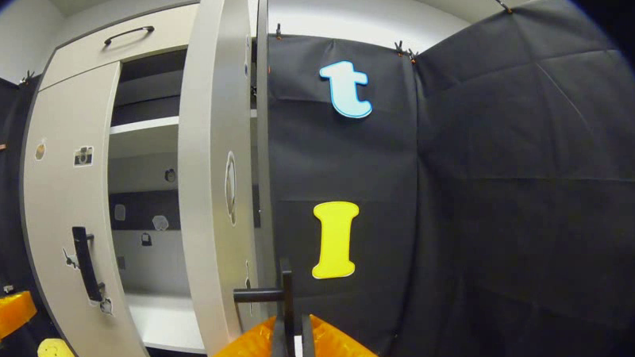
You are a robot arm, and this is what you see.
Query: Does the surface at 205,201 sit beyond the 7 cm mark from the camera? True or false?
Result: True.
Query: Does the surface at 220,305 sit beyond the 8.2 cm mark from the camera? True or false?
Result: True.
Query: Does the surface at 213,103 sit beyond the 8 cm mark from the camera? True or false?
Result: True.
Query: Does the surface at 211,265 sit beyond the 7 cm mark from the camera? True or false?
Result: True.
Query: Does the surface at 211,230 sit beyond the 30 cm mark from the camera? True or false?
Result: False.
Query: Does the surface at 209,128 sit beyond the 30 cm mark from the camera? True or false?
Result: False.
